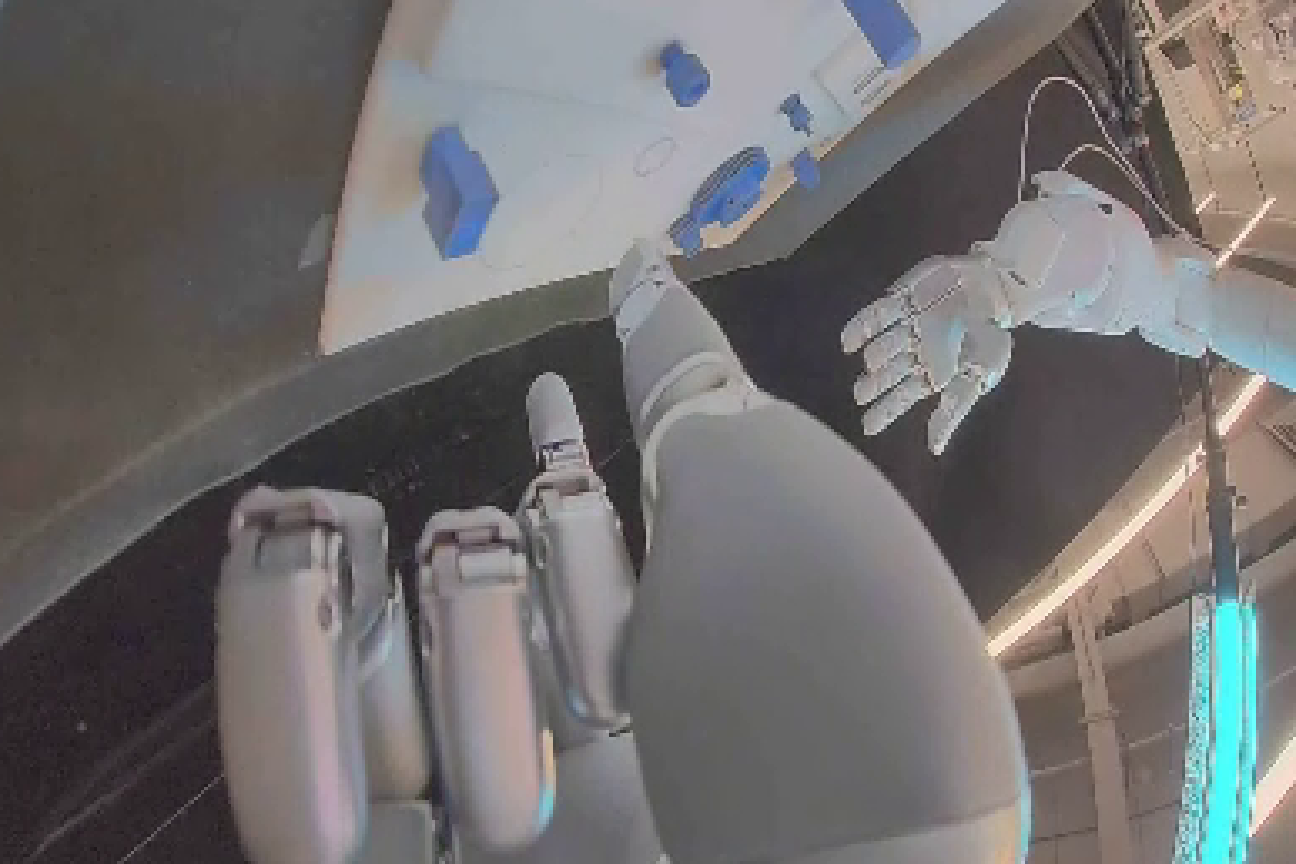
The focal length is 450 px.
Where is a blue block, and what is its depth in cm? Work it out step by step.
Position in the image: (463, 195)
Endpoints: (454, 127), (463, 254)
Apparent size = √((463 - 454)² + (254 - 127)²) = 127 px
True size ≈ 3.0 cm
Distance = focal length × true size / apparent size = 450 × 3.0 / 127 = 10.6 cm
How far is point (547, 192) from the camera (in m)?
0.170
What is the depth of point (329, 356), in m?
0.159
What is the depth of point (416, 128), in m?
0.098
